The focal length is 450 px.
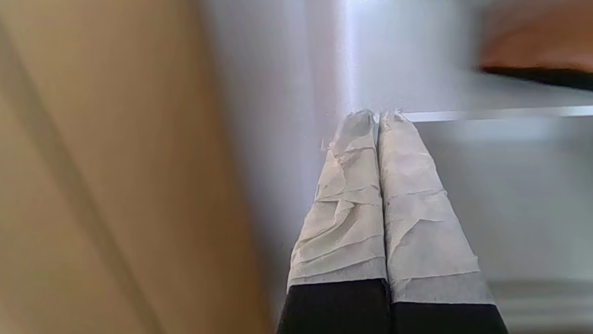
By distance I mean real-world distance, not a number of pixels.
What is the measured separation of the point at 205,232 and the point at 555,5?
603 mm

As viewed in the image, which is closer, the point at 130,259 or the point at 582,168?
the point at 130,259

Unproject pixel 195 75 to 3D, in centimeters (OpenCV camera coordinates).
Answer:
(-8.1, -7.4, 37.0)

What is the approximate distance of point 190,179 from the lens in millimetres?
438

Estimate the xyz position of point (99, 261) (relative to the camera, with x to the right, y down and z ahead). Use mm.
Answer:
(-220, 106, 529)

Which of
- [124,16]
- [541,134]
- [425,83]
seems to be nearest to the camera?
[124,16]

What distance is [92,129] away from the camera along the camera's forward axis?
0.41 m

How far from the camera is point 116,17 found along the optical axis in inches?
13.49

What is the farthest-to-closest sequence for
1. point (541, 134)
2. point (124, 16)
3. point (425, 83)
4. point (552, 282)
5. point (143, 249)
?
point (541, 134) > point (552, 282) > point (425, 83) > point (143, 249) > point (124, 16)

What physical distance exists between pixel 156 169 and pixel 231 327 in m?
0.29

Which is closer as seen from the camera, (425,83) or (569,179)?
(425,83)

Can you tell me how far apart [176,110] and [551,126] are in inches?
45.53

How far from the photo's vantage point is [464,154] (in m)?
1.21

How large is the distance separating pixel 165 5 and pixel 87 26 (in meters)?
0.06

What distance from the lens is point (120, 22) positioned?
34.5 centimetres

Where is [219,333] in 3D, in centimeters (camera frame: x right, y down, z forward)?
(-10.4, 22.6, 63.7)

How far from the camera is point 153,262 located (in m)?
0.53

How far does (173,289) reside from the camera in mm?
561

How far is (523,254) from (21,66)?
973 millimetres

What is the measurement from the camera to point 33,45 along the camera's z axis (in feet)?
1.19

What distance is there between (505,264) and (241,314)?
0.63 m

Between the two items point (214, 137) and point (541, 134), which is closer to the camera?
point (214, 137)

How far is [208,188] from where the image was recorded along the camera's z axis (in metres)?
0.45
